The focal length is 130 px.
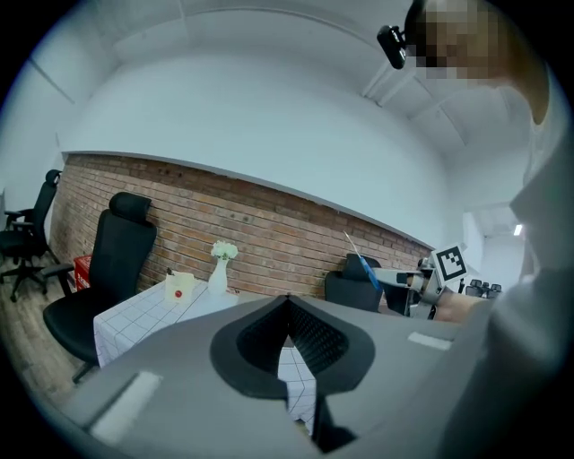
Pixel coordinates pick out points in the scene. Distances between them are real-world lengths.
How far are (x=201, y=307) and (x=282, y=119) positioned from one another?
1154 millimetres

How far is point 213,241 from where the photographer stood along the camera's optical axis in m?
0.769

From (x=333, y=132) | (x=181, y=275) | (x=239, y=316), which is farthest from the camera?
(x=333, y=132)

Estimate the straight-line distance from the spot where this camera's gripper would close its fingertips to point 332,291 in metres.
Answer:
0.802

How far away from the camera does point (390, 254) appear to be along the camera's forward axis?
1037 mm

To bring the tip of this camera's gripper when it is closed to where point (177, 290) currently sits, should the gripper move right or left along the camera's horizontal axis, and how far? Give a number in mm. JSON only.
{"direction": "left", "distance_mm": 447}

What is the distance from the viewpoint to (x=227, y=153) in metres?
0.679

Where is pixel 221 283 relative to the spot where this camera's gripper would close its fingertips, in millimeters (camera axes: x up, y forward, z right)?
(-236, 533, -343)

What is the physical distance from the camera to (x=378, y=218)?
2.813 ft

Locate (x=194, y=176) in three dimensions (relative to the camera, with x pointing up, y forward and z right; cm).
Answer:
(34.7, 76.2, -60.6)

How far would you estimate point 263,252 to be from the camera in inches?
32.47

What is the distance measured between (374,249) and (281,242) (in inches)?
30.69

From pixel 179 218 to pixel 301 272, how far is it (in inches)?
34.15

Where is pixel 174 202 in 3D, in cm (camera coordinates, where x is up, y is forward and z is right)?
(17.3, 72.8, -72.6)

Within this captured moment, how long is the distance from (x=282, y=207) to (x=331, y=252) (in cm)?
45.7

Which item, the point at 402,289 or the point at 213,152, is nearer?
the point at 402,289

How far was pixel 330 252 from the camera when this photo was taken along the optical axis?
0.915 m

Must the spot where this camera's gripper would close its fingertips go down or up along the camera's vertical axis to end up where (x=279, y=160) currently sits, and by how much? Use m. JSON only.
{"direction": "up", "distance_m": 0.453}

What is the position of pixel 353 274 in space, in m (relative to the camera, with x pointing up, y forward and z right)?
(-0.302, 0.806, 0.442)

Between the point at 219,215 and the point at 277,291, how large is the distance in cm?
60.7

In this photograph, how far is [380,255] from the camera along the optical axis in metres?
1.011

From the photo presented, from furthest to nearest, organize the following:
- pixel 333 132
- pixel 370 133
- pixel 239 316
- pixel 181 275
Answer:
1. pixel 370 133
2. pixel 333 132
3. pixel 181 275
4. pixel 239 316

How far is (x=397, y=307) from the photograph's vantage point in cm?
20.3

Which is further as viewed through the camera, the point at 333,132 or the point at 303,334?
the point at 333,132

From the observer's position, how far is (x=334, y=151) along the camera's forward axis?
2.687 ft

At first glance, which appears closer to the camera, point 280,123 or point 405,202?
point 280,123

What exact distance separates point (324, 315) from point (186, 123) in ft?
3.762
